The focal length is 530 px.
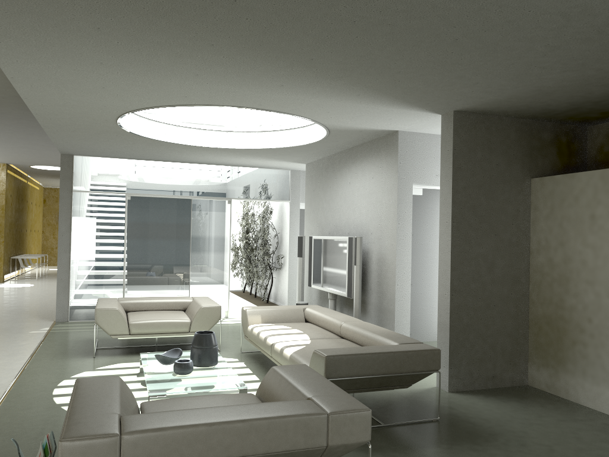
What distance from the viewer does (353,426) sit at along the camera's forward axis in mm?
2673

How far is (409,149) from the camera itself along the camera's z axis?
6.11m

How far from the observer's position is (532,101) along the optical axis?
15.4ft

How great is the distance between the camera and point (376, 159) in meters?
6.57

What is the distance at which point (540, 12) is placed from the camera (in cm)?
287

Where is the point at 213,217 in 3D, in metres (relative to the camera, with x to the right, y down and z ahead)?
(-1.61, -0.19, 9.27)

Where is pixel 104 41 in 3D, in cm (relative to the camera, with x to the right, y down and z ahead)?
(-131, -122, 345)

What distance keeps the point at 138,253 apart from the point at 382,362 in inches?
232

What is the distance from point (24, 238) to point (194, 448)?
17.7 m

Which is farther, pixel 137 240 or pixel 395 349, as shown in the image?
pixel 137 240

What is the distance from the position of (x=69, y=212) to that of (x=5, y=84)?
242cm

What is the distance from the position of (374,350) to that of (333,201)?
3.95 meters

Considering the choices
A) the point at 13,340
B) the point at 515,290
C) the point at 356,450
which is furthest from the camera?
the point at 13,340

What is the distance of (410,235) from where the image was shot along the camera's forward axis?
20.0 ft

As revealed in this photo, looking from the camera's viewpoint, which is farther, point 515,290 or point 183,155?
point 183,155

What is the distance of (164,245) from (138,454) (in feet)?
22.7

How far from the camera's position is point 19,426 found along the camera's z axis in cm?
391

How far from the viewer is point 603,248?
15.0 feet

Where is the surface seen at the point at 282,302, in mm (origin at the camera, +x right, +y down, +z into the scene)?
(-413, 1410, 10041)

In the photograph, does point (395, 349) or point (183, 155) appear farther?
point (183, 155)

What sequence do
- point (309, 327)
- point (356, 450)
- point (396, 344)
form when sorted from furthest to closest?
point (309, 327)
point (396, 344)
point (356, 450)

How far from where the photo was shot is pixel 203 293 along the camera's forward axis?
9.21 metres

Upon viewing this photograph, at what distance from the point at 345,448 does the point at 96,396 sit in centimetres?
134
